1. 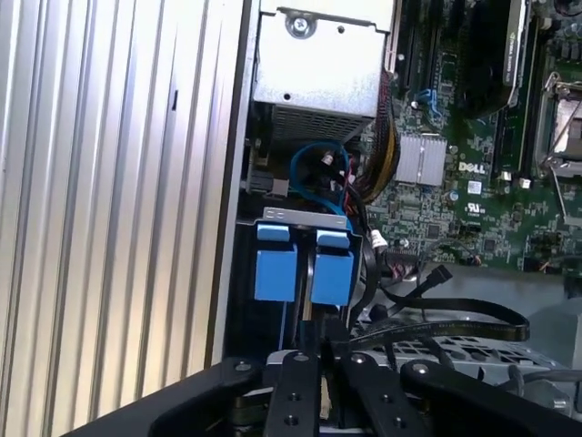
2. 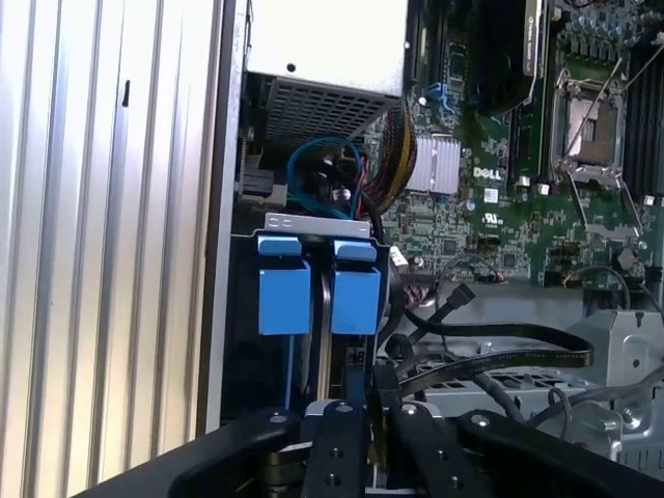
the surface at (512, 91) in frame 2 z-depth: 27.6 cm.
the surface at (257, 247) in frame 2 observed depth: 15.9 cm.
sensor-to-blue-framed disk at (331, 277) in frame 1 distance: 18.9 cm.
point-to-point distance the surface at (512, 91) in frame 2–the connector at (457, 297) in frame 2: 14.8 cm.
